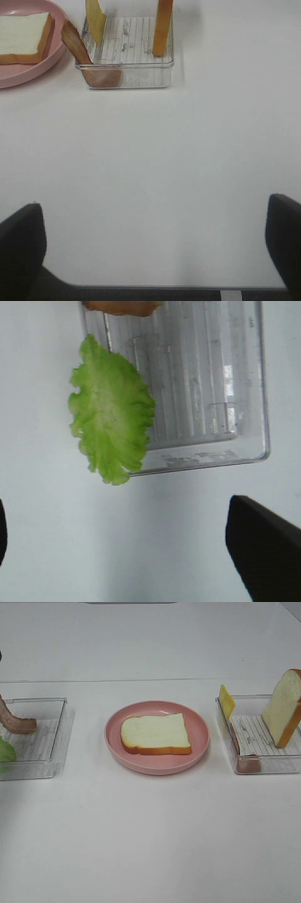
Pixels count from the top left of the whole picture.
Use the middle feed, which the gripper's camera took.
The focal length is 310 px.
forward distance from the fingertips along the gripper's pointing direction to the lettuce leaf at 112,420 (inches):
5.8
